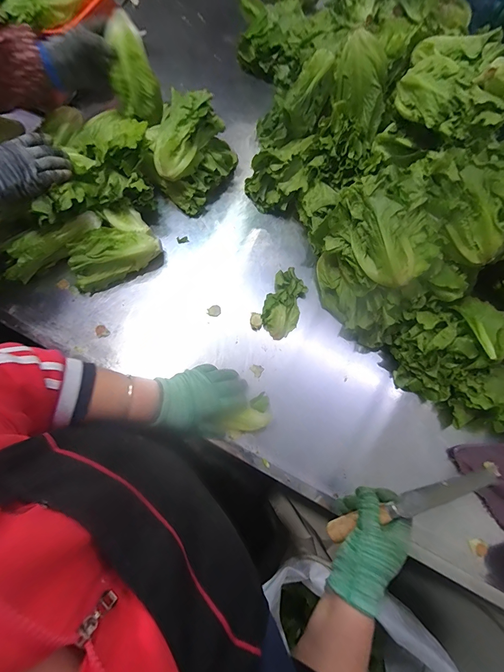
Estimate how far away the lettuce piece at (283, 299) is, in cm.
55.6
